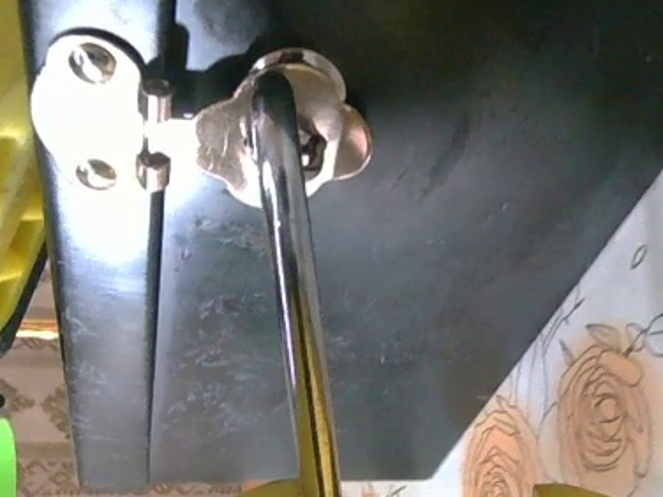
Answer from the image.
viewer distance to the metal clasp located at (x=200, y=129) (centimeters): 8.3
the surface at (x=44, y=395) camera distance (centimeters): 70.9
the surface at (x=122, y=57) distance from viewpoint (centimeters): 7.9
distance from the surface at (x=577, y=390) to the metal clasp located at (x=200, y=129) (centimeters): 7.7
estimated depth of the surface at (x=156, y=369) (centimeters): 12.9
the surface at (x=90, y=101) to the surface at (x=156, y=369) straight line (centimeters): 6.0
the surface at (x=89, y=207) depth (from camera) (centimeters): 9.6
